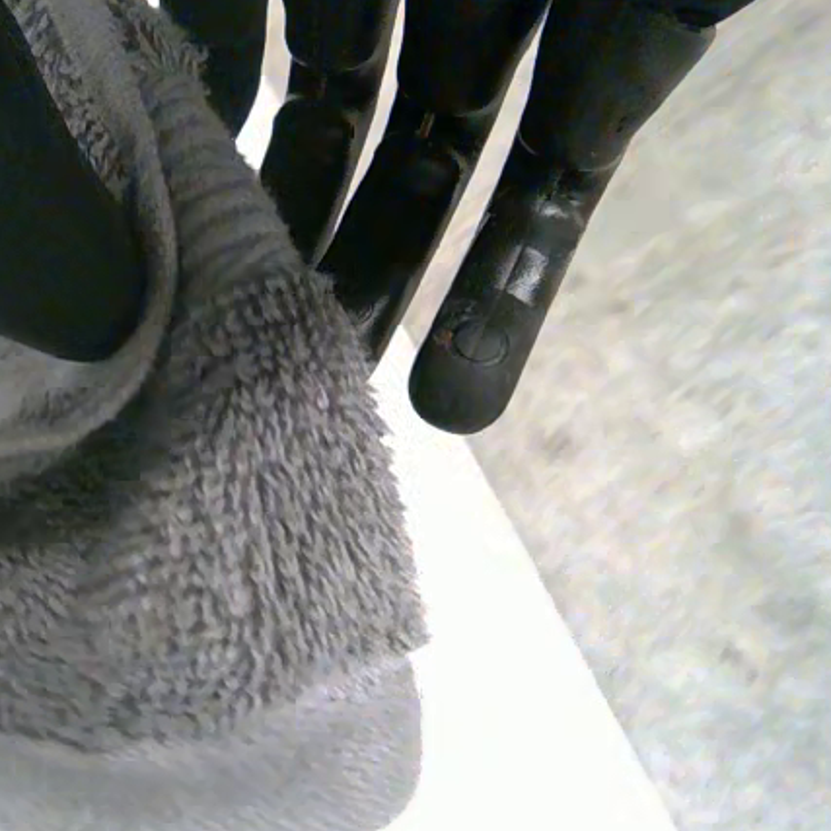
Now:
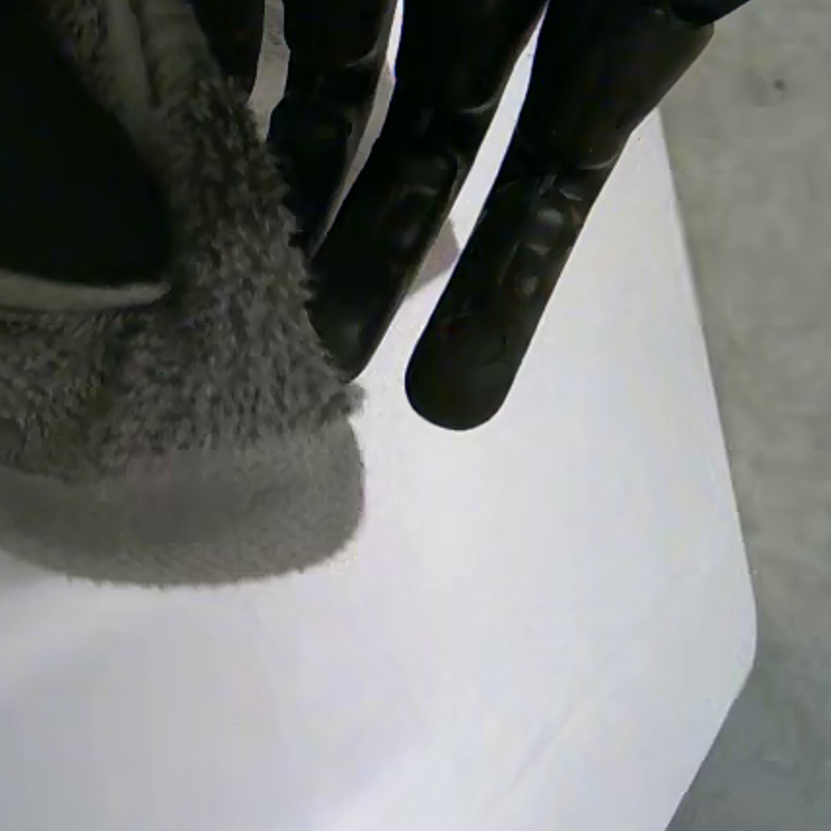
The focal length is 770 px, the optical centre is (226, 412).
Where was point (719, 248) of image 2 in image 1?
[567, 580]
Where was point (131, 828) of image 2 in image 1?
out of view
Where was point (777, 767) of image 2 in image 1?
out of view
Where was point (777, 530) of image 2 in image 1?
out of view
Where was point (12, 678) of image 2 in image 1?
out of view
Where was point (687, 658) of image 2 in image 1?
out of view
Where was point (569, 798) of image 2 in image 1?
out of view
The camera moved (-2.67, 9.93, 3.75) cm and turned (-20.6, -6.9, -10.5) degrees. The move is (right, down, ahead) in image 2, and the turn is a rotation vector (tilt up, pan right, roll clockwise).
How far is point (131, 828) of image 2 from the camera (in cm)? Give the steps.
Same point in image 1: out of view, so can't triangulate
Depth by eye ≈ 21.0 cm
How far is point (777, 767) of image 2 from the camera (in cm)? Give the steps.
Same point in image 1: out of view, so can't triangulate
Depth by eye ≈ 65.7 cm
